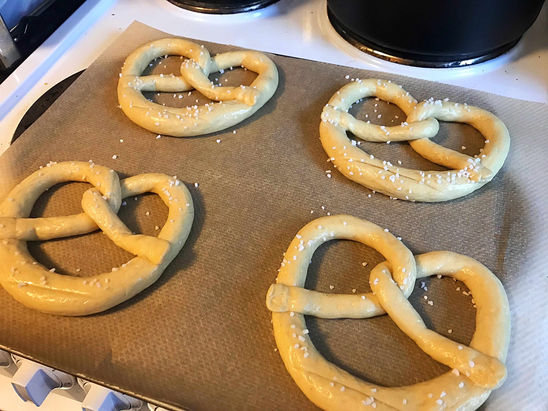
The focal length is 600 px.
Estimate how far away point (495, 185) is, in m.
0.425
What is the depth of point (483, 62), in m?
0.488
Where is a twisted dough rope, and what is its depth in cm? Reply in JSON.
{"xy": [418, 141], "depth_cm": 44.0}
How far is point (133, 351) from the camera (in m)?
0.358
